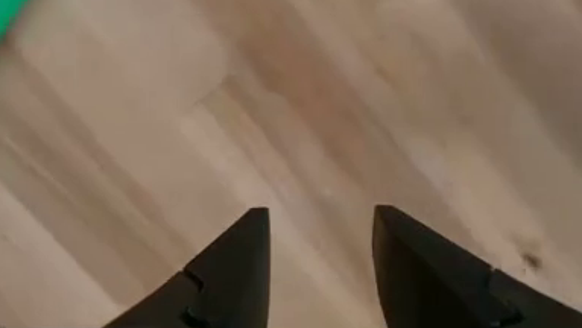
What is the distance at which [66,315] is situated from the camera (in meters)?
0.26

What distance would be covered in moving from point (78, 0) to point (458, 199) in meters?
0.20

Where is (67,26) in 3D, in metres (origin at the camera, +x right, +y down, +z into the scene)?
(-0.105, -0.065, 0.225)

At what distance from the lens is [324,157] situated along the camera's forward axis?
9.45 inches

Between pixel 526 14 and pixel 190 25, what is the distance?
15.5 centimetres

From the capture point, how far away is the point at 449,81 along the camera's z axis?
0.762ft

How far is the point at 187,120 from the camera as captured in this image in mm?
236

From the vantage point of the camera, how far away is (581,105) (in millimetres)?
235

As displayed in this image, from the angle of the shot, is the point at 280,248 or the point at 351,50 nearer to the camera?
the point at 351,50

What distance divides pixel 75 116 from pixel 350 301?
0.17 metres

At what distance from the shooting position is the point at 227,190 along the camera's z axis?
0.24 metres

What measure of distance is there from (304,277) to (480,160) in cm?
10.5

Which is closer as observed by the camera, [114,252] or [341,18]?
[341,18]

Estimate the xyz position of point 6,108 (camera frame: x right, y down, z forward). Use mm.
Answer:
(-138, -27, 234)

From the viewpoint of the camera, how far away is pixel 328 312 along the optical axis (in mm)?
259

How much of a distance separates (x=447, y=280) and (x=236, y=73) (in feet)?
0.58

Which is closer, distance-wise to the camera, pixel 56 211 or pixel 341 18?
pixel 341 18

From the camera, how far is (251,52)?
0.23 metres

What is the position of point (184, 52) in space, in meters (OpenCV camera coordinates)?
(-0.050, -0.053, 0.228)

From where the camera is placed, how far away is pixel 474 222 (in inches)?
9.77

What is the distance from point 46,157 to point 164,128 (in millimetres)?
61
